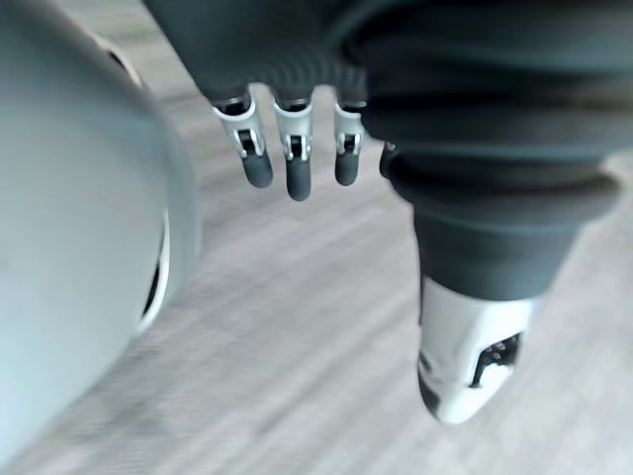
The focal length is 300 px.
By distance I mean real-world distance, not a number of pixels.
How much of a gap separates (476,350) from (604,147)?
0.314 ft

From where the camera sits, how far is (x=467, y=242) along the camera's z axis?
0.113 m

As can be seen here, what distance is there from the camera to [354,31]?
84mm

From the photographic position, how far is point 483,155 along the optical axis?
60 millimetres

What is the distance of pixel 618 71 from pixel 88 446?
0.717m

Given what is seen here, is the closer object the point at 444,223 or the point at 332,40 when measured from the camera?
the point at 444,223

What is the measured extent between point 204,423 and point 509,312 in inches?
24.54

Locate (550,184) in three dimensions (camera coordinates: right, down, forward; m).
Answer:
(0.050, -0.013, 0.066)

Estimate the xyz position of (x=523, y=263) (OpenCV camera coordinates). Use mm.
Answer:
(73, 7, 110)

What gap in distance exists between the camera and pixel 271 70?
116 mm

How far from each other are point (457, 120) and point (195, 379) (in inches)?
25.04

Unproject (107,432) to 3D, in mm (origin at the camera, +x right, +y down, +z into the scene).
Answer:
(-364, 314, 493)

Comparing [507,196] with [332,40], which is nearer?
[507,196]

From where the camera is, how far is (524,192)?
65 millimetres

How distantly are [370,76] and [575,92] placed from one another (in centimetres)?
5.3

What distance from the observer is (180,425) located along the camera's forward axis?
0.547 meters

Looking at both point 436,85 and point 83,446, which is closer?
point 436,85

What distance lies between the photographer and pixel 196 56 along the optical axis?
11.3cm

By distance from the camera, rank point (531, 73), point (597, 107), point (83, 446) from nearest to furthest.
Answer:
point (531, 73), point (597, 107), point (83, 446)

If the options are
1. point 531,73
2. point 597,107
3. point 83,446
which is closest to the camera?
point 531,73

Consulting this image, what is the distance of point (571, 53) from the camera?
0.072 meters

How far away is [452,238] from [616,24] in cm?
7.1

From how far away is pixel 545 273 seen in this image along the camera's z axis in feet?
0.375
